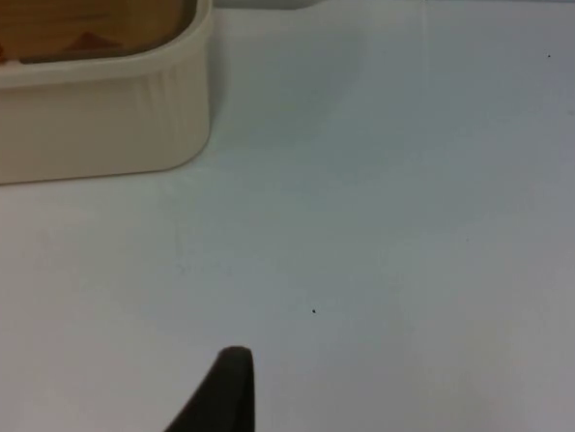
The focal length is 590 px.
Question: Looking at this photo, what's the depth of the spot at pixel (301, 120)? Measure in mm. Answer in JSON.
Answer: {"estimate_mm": 602}

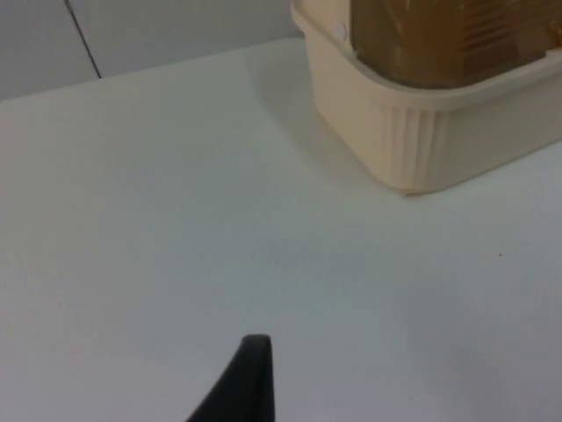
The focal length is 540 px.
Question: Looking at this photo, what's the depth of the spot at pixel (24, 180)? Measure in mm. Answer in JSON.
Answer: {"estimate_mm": 603}

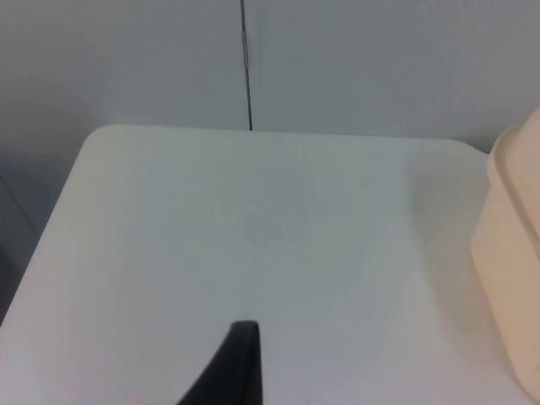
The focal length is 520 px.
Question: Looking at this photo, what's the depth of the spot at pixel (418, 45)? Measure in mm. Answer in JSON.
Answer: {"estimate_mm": 576}

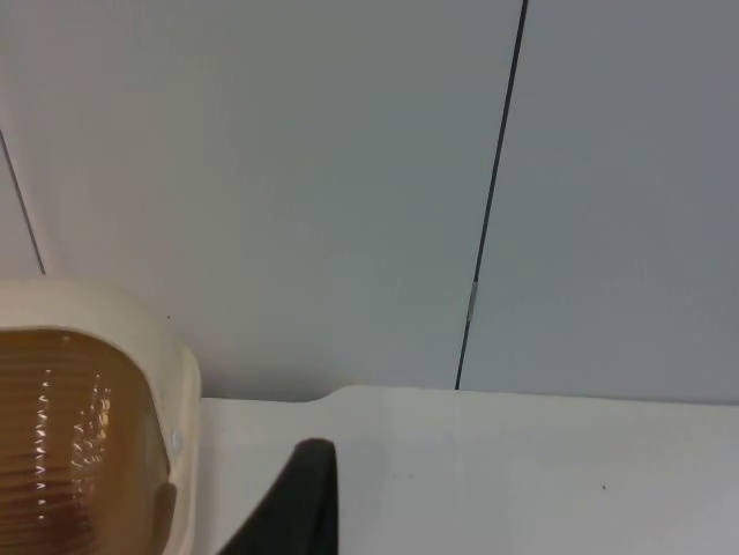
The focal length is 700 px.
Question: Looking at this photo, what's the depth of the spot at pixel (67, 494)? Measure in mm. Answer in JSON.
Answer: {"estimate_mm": 407}

